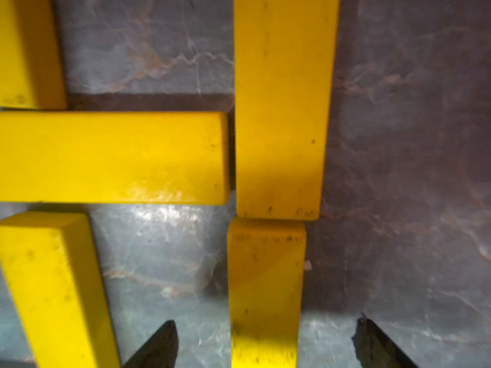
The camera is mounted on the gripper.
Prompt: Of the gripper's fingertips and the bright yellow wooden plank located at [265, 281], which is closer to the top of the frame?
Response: The bright yellow wooden plank located at [265, 281].

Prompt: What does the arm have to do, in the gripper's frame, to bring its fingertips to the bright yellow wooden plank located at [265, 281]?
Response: 0.1 centimeters to the left, then 2.1 centimeters up, then 0.7 centimeters forward.

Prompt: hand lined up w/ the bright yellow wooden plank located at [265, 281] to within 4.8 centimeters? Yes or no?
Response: Yes.

